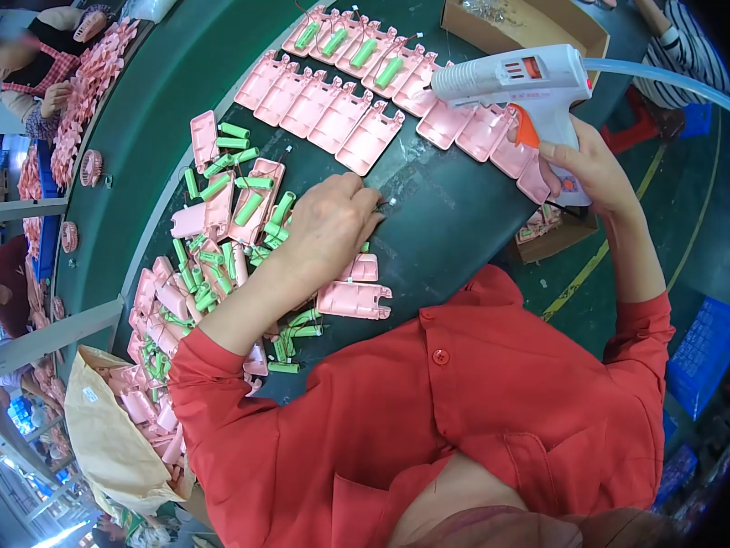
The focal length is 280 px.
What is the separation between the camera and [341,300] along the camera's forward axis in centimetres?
36.5

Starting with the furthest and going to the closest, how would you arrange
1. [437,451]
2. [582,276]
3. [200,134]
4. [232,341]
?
[582,276] > [200,134] > [232,341] > [437,451]

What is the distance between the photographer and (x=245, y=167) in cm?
34.2

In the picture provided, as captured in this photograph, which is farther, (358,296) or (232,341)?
(358,296)

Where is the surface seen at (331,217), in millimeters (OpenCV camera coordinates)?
(-30, -52, 252)

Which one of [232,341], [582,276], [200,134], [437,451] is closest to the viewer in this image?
[437,451]

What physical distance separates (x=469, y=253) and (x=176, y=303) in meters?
0.41

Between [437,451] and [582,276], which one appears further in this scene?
[582,276]

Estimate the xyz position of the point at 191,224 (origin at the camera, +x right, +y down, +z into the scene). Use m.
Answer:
(-0.260, -0.076, 0.364)

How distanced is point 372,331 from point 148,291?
1.363ft

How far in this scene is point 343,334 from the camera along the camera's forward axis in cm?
37.9

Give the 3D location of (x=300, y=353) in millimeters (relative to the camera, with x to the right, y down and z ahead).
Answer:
(-93, 117, 396)

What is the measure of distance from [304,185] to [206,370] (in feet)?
0.82

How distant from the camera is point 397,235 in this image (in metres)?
0.34

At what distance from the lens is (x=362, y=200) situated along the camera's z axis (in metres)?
0.27

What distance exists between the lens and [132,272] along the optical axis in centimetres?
42.1

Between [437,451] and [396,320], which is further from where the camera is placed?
[396,320]

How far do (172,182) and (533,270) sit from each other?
1249 millimetres

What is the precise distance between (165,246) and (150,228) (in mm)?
49

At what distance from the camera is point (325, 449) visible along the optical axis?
17.6 centimetres

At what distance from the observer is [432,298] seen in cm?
35.2

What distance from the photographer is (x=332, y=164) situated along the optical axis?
33.1 cm

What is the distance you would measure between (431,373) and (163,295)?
1.311 feet
